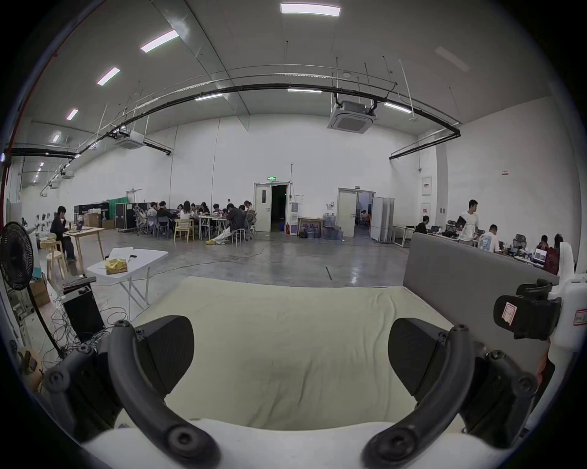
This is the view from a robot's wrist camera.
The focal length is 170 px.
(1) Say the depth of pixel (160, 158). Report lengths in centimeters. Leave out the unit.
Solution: 685
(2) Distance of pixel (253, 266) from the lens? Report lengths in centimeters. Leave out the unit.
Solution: 329
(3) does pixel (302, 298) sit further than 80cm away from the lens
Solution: yep
